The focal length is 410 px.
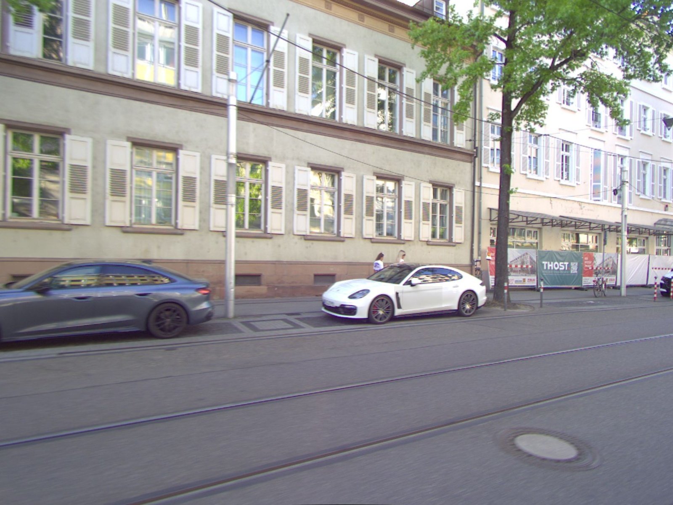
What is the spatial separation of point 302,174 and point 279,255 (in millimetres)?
2924

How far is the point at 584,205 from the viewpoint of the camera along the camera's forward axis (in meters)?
23.6

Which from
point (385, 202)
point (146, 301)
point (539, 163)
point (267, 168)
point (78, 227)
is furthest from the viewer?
point (539, 163)

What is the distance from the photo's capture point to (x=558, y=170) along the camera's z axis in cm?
2263

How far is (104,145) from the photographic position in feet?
39.1

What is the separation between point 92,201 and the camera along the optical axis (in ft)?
38.8

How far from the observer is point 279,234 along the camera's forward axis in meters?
14.5

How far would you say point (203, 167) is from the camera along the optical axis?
13.2 meters

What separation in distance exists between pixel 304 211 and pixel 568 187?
16.3m

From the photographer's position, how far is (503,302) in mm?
13519

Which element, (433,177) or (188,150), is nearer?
(188,150)

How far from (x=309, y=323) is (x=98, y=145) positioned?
25.9 feet

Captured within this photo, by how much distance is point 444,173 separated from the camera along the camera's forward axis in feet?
60.0

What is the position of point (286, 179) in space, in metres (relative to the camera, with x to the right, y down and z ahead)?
(-1.75, -2.45, 14.63)

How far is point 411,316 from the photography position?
1075 cm

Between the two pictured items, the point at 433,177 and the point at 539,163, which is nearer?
the point at 433,177

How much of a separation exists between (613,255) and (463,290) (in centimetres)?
1765

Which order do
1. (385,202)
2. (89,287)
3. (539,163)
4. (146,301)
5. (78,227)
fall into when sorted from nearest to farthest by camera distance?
(89,287)
(146,301)
(78,227)
(385,202)
(539,163)

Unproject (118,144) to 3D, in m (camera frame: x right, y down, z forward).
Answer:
(-6.23, -2.98, 12.05)

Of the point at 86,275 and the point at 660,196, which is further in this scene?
the point at 660,196

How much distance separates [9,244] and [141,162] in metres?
3.91

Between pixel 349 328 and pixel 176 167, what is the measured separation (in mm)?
7602

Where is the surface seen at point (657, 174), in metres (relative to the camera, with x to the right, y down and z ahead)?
(21.94, -5.12, 27.82)
